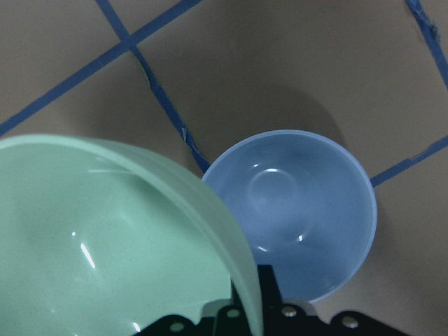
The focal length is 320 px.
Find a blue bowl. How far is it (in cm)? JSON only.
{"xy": [299, 195], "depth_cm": 31.6}
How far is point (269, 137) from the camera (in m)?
0.250
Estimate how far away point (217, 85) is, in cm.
30.6
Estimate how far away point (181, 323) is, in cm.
10.6
